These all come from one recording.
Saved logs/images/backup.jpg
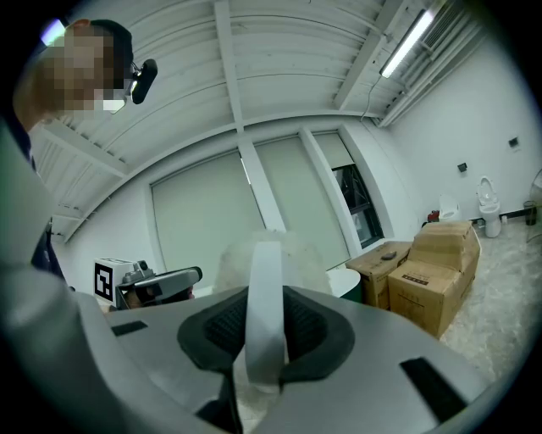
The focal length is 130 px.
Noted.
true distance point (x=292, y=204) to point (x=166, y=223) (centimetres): 181
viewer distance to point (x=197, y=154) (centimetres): 153
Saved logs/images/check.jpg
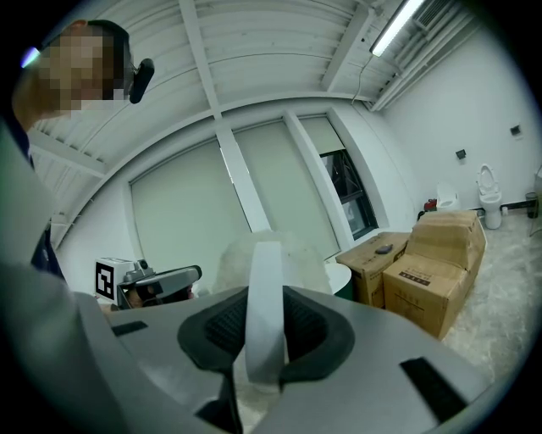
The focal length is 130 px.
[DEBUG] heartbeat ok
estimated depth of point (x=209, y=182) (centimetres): 147
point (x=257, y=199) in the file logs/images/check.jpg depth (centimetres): 134
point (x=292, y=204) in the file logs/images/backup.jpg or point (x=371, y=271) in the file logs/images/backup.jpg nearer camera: point (x=371, y=271) in the file logs/images/backup.jpg
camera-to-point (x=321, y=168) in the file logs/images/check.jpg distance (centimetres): 143
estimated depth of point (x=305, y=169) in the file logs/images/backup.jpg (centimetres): 177
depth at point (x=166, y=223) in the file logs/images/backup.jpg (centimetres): 154
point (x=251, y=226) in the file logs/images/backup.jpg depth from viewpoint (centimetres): 162
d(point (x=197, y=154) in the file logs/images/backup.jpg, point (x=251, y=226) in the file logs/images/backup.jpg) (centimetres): 126
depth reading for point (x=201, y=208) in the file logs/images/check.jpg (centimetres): 144
